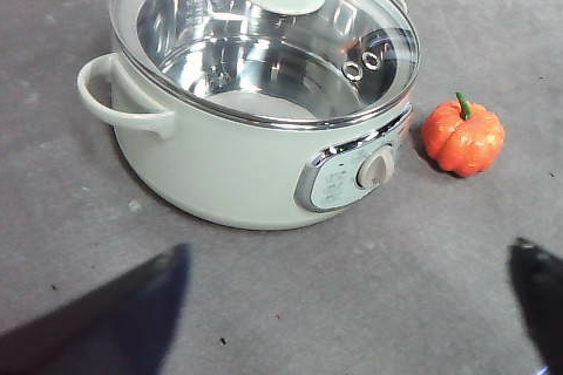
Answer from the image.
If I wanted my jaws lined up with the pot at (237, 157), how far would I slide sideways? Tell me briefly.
Probably 3.1 inches left.
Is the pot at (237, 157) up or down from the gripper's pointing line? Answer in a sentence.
It's down.
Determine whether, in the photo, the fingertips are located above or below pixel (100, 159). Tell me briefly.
In the photo, the fingertips are below pixel (100, 159).
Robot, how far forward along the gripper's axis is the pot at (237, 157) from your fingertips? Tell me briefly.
8.8 inches forward.
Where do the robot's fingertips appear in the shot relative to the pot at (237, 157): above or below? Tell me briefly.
In the shot, the robot's fingertips are below the pot at (237, 157).
